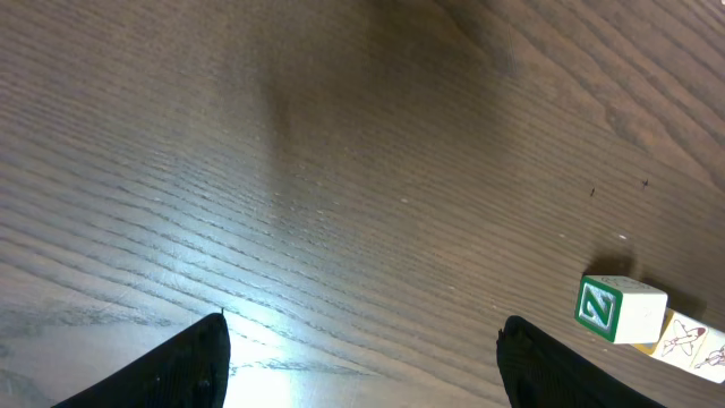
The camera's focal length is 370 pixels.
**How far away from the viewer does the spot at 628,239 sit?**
23.0 cm

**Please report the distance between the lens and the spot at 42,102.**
15.9 cm

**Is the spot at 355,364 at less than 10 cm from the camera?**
no

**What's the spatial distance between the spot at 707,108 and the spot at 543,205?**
12.7 cm

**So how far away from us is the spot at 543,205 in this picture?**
21.5 cm

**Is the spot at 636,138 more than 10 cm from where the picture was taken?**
yes

